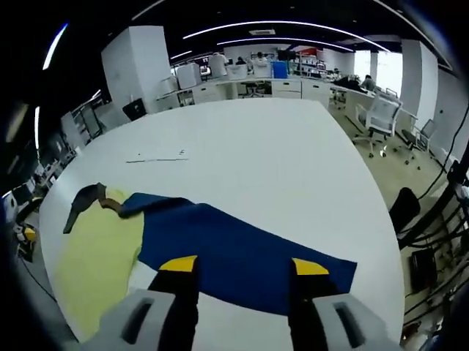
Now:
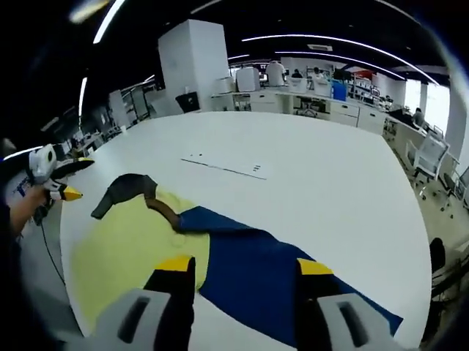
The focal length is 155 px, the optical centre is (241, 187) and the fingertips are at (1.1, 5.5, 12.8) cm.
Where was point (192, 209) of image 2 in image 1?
[131, 196]
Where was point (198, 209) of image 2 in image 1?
[136, 195]
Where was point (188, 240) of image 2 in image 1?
[132, 222]
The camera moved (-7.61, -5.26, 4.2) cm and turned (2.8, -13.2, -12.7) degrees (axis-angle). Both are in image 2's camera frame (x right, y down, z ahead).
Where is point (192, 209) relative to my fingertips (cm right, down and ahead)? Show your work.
Same point in image 1: (131, 196)
Lens distortion: too large to triangulate
Depth by eye ~ 28.2 cm
Right of the camera ~ -9.4 cm
Down from the camera ~ 4.1 cm
Offset = (right, down, depth) - fingertips = (-9.4, 4.1, 28.2) - (1.1, 5.5, 12.8) = (-10.5, -1.4, 15.4) cm
Is that point where the fingertips would close? no
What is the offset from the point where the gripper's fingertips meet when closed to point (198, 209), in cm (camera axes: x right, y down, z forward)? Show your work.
Same point in image 1: (136, 195)
Lens distortion: too large to triangulate
Depth by eye ~ 28.1 cm
Right of the camera ~ -8.2 cm
Down from the camera ~ 4.1 cm
Offset = (right, down, depth) - fingertips = (-8.2, 4.1, 28.1) - (1.1, 5.5, 12.8) = (-9.3, -1.4, 15.3) cm
Is that point where the fingertips would close? no
